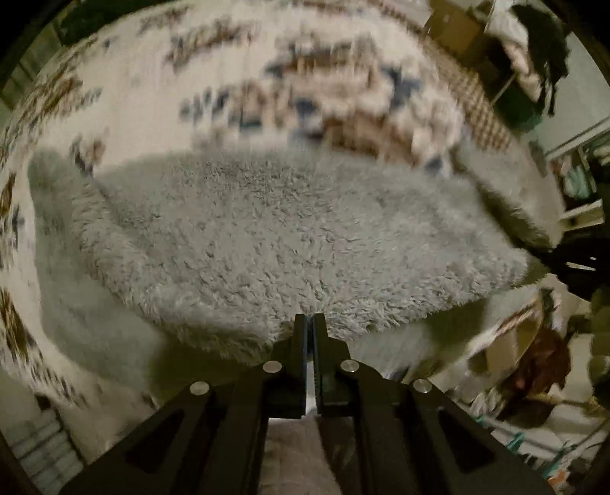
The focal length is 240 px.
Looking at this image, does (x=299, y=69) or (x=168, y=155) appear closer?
(x=168, y=155)

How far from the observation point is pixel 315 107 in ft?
0.88

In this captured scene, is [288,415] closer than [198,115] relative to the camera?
Yes

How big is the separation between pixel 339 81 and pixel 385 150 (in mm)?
146

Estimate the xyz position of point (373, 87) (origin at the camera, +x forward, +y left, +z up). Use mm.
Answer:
(292, -107, 275)

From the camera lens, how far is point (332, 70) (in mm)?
291

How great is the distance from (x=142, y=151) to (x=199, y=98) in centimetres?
11.1

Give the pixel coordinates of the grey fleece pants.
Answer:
(275, 236)

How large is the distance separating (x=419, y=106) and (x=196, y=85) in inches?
14.23

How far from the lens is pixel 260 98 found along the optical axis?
0.26m

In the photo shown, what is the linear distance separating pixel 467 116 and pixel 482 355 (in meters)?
0.88

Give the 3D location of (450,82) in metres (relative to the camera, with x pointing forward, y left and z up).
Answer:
(0.333, -0.322, 0.395)

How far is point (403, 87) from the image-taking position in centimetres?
30.3

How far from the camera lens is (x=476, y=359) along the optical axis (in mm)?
717

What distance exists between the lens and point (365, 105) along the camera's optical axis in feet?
0.92

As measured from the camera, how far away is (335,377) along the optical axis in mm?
74

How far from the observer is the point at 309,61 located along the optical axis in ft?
0.96

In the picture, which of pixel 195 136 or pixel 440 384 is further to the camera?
pixel 440 384
